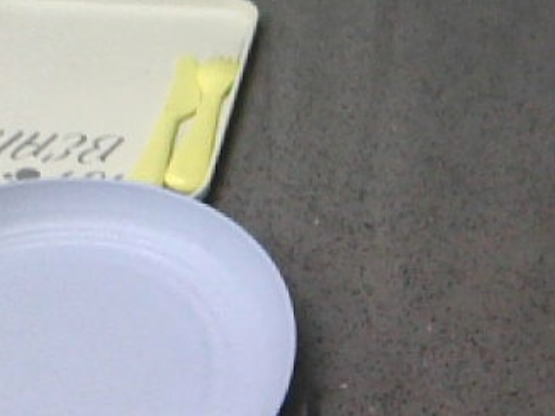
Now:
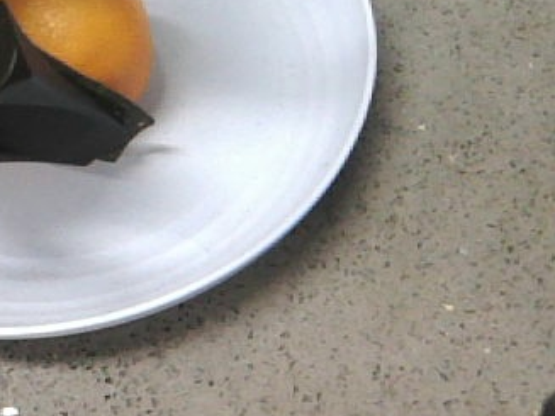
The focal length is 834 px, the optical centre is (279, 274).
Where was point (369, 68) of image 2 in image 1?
[290, 340]
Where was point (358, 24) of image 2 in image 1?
[280, 306]
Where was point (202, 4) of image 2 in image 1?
[152, 302]
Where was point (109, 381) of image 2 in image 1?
out of view
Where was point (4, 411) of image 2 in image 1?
out of view
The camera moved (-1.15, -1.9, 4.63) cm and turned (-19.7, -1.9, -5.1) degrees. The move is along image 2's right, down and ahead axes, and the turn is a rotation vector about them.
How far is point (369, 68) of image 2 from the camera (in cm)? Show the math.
Match in image 1: (290, 340)
Lens distortion: small
Corrected for the turn = (290, 340) rotated by (19.7, 1.9, 5.1) degrees = (326, 50)
Disparity in x = 326 − 369 = -43 px
Pixels from centre = 326 − 279 = 47 px
Depth = (focal length × move right − pixels from centre × move ahead) / disparity = (834 × (-1.15) − 47 × 4.63) / (-43) = (-959.1 − 217.61) / (-43) = -1176.71 / (-43) = 27.4 cm
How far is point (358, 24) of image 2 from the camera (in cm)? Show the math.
Match in image 1: (280, 306)
Lens distortion: small
Corrected for the turn = (280, 306) rotated by (19.7, 1.9, 5.1) degrees = (319, 13)
Disparity in x = 319 − 358 = -39 px
Pixels from centre = 319 − 279 = 40 px
Depth = (focal length × move right − pixels from centre × move ahead) / disparity = (834 × (-1.15) − 40 × 4.63) / (-39) = (-959.1 − 185.2) / (-39) = -1144.3 / (-39) = 29.3 cm
